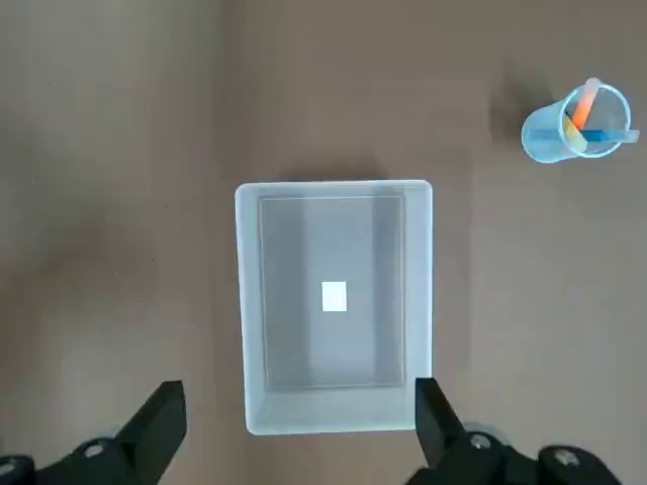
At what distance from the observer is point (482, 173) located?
0.571 metres

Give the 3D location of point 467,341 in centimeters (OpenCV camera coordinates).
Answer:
(21.8, 14.8, 59.5)

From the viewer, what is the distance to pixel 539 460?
9.6cm

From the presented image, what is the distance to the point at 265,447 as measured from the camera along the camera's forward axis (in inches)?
23.79

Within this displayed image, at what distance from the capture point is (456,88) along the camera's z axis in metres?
0.559

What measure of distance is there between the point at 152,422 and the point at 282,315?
18.86 inches

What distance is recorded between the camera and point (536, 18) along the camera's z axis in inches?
21.73

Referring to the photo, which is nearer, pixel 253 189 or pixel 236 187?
pixel 253 189

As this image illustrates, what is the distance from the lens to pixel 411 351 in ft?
1.863

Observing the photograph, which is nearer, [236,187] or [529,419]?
[236,187]

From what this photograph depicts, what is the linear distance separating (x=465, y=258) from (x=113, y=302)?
20.79 inches

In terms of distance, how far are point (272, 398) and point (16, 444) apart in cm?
40.1

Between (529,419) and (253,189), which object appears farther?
(529,419)

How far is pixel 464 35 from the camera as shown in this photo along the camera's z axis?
55.2 centimetres

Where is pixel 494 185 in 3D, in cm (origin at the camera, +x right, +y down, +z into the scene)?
(25.0, -8.7, 57.4)

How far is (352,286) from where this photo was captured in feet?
1.921

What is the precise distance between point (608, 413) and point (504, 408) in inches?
6.46

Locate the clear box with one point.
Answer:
[334,304]
